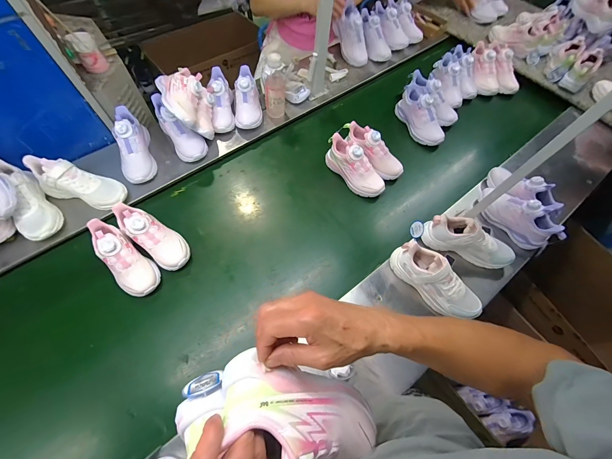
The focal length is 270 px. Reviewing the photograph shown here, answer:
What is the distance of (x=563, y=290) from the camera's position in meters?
1.353

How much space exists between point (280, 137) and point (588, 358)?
1263mm

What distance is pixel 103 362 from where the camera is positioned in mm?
628

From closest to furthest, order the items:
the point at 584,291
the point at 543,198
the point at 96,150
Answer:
the point at 543,198 → the point at 96,150 → the point at 584,291

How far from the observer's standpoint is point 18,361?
61.1cm

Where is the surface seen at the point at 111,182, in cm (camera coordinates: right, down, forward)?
(-53.5, -13.0, 74.3)

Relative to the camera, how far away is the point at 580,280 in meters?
1.257

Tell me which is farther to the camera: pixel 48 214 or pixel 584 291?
pixel 584 291

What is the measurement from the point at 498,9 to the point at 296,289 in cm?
158.8

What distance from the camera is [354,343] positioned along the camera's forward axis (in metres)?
0.274

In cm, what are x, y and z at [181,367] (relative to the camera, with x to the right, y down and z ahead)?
(-29.2, 32.5, 63.2)

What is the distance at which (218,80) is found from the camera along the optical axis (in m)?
0.858

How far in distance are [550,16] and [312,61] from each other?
3.598 feet

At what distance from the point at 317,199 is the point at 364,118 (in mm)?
416

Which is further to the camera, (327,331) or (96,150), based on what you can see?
(96,150)

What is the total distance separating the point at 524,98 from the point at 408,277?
3.552 ft

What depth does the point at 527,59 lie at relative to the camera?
1203 mm

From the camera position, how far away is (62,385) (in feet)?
1.953

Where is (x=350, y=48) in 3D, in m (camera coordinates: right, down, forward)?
(0.181, -0.729, 1.087)

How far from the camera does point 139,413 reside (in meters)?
0.595

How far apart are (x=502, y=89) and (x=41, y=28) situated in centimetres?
148.1

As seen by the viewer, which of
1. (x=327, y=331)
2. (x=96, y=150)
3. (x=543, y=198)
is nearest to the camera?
(x=327, y=331)
